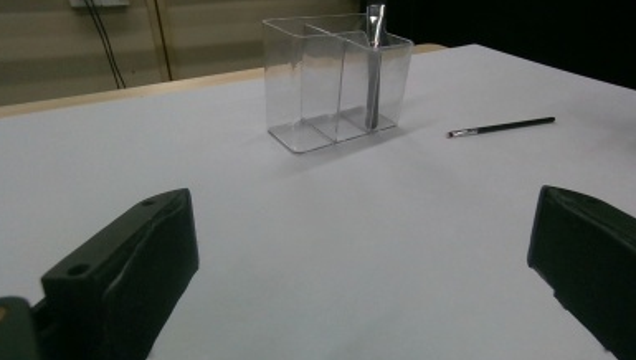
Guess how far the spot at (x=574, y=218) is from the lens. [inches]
3.0 inches.
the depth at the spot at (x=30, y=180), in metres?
0.271 metres.
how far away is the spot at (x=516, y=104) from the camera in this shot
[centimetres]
43.8 centimetres.
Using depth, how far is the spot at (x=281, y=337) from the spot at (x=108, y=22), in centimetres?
141.8 centimetres.
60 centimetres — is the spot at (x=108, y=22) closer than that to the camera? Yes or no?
No.
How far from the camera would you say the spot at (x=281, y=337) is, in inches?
6.9 inches.
